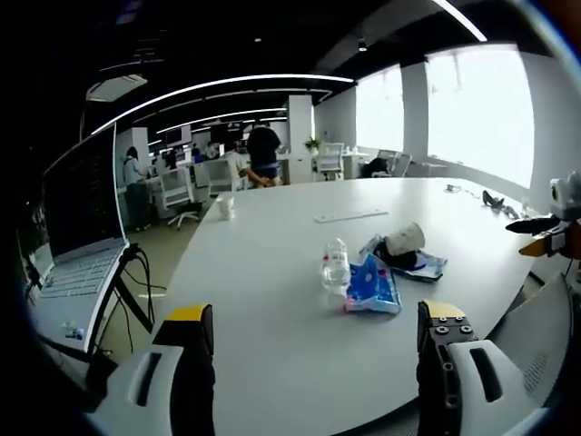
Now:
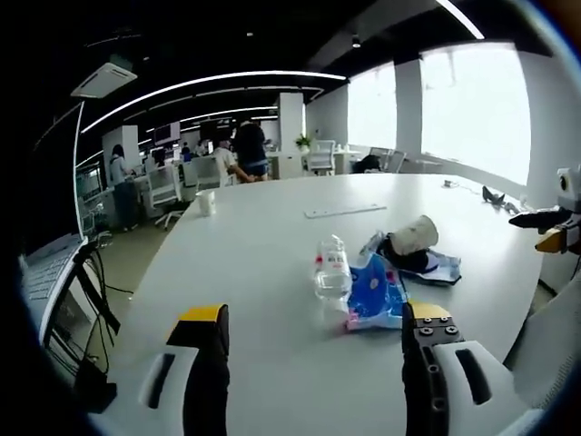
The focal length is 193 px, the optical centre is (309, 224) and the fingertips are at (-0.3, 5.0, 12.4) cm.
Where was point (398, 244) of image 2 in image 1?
[391, 247]
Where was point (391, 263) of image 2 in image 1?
[384, 262]
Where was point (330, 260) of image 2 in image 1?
[334, 258]
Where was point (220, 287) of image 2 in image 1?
[240, 282]
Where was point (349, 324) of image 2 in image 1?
[347, 306]
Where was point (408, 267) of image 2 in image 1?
[399, 265]
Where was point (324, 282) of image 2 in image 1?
[330, 275]
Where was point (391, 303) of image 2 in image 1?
[379, 292]
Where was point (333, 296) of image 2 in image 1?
[335, 285]
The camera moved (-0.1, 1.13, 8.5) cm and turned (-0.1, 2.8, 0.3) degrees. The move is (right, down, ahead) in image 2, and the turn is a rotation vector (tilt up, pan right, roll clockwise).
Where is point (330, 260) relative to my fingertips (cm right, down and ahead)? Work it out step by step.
In image 1: (334, 258)
Lens distortion: small
With the camera's turn undone = (334, 258) rotated by (0.1, -2.8, -0.3) degrees = (325, 257)
Shift in x = 325 - 330 = -5 px, too small to triangulate
Estimated depth ≈ 28.7 cm
Right of the camera ≈ 3.3 cm
Down from the camera ≈ 5.4 cm
From the fingertips = (right, down, depth) - fingertips = (3.3, 5.4, 28.7) - (-0.3, 5.0, 12.4) = (3.6, 0.4, 16.3) cm
Would the fingertips close on that exact spot? no
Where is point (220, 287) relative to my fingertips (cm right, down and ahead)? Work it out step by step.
In image 1: (240, 282)
Lens distortion: too large to triangulate
Estimated depth ≈ 30.1 cm
Right of the camera ≈ -15.7 cm
Down from the camera ≈ 11.1 cm
From the fingertips = (right, down, depth) - fingertips = (-15.7, 11.1, 30.1) - (-0.3, 5.0, 12.4) = (-15.4, 6.1, 17.7) cm
Would the fingertips close on that exact spot? no
